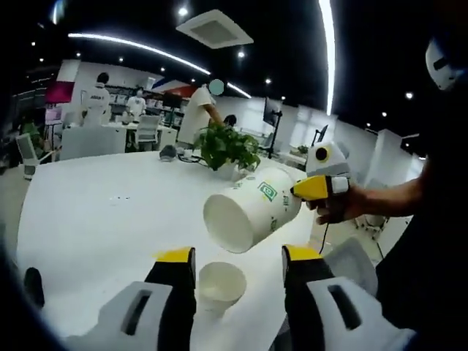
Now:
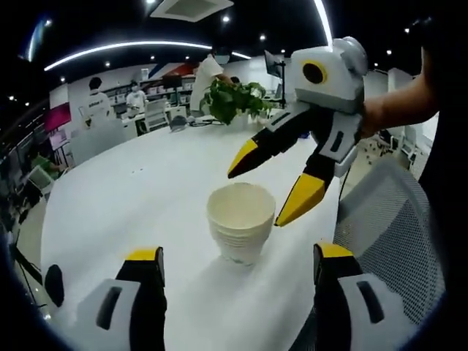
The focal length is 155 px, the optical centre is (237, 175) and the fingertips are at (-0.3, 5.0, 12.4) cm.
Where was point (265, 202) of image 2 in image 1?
[238, 283]
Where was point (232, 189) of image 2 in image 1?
[215, 266]
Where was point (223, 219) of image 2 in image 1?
[202, 286]
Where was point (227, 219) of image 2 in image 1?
[205, 287]
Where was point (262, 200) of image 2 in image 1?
[237, 281]
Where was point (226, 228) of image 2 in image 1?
[203, 294]
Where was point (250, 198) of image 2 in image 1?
[227, 277]
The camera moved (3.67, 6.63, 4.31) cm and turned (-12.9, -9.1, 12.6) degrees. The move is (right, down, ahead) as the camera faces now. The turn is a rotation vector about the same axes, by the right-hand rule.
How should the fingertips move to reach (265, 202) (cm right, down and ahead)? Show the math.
Match in image 1: (238, 283)
Lens distortion: too large to triangulate
Estimated depth ~ 16.4 cm
Right of the camera = (x - centre x) * depth / focal length = (265 - 237) * 16.4 / 155 = 3.0 cm
Down from the camera = (y - centre y) * depth / focal length = (202 - 175) * 16.4 / 155 = 2.9 cm
From the fingertips = (right, down, depth) - fingertips = (3.0, 2.9, 16.4) - (-0.3, 5.0, 12.4) = (3.3, -2.1, 4.0) cm
Would the fingertips close on that exact spot? no
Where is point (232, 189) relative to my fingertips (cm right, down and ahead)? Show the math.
Match in image 1: (215, 266)
Lens distortion: too large to triangulate
Estimated depth ~ 18.0 cm
Right of the camera = (x - centre x) * depth / focal length = (232 - 237) * 18.0 / 155 = -0.6 cm
Down from the camera = (y - centre y) * depth / focal length = (189 - 175) * 18.0 / 155 = 1.6 cm
From the fingertips = (right, down, depth) - fingertips = (-0.6, 1.6, 18.0) - (-0.3, 5.0, 12.4) = (-0.3, -3.4, 5.6) cm
Would the fingertips close on that exact spot? no
